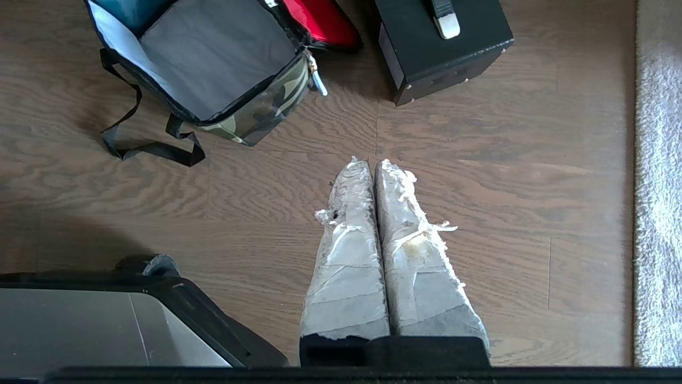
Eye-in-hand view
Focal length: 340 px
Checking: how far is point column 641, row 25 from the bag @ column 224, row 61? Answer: 75.9 cm
